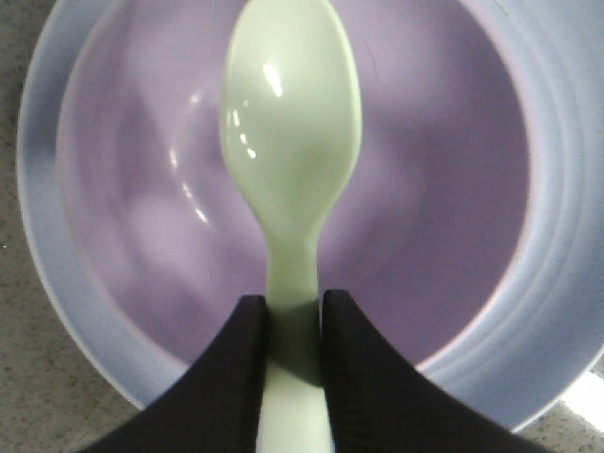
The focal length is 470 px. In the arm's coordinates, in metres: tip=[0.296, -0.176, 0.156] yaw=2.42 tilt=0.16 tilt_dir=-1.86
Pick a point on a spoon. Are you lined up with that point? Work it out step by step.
Spoon: at (290, 115)
Spot straight below the gripper: (295, 324)
Gap right in the picture ≈ -0.002 m
Gap up in the picture ≈ 0.053 m
Picture right, in the arm's axes = (cos(yaw), sin(yaw)) = (cos(2.42), sin(2.42)) = (-0.751, 0.661)
Picture up, in the arm's axes = (-sin(yaw), cos(yaw)) = (-0.661, -0.751)
Move = gap right · picture right + gap up · picture up = -0.002 · (-0.751, 0.661) + 0.053 · (-0.661, -0.751) = (-0.034, -0.041) m
New position = tip + move = (0.296, -0.176) + (-0.034, -0.041) = (0.262, -0.217) m
Length of the move = √((-0.034)² + (-0.041)²) = 0.053 m
Lined up (within 0.02 m)? 0.053 ≥ 0.02, so no
